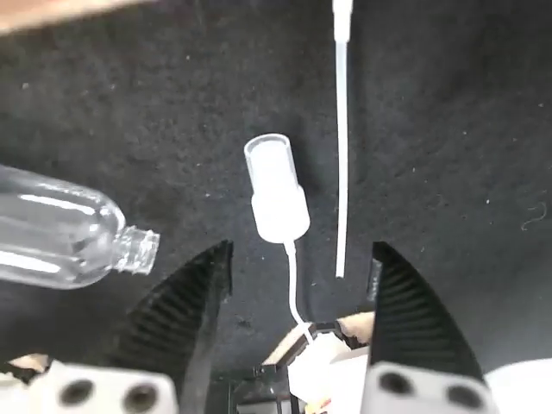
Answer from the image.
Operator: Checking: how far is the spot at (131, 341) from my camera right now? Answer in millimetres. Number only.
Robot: 88
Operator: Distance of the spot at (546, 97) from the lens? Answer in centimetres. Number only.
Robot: 14.7
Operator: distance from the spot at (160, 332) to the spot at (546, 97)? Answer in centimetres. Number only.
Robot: 15.7
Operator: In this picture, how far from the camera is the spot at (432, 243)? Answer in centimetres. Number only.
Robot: 19.6
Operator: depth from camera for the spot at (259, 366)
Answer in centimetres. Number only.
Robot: 27.3
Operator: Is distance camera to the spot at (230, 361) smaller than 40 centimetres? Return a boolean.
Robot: True
